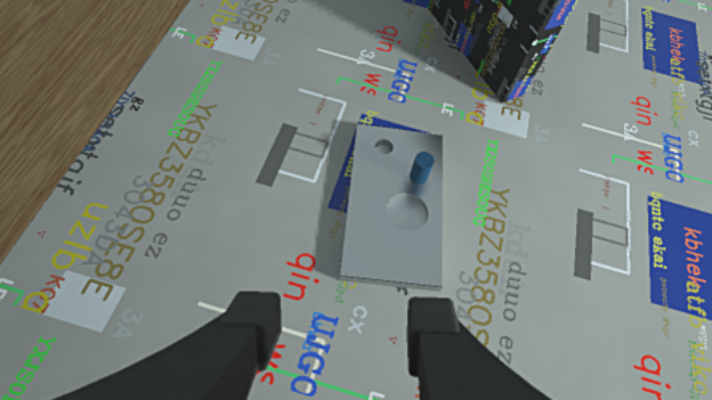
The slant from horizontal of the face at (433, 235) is 0°.
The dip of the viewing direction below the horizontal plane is 61°.
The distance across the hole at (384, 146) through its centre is 14 mm.
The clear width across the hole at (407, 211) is 29 mm.
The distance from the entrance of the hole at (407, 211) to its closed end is 6 mm.
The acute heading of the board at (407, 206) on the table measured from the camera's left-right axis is 85°.
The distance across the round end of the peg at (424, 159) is 13 mm.
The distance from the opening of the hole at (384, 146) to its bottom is 7 mm.
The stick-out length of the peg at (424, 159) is 21 mm.
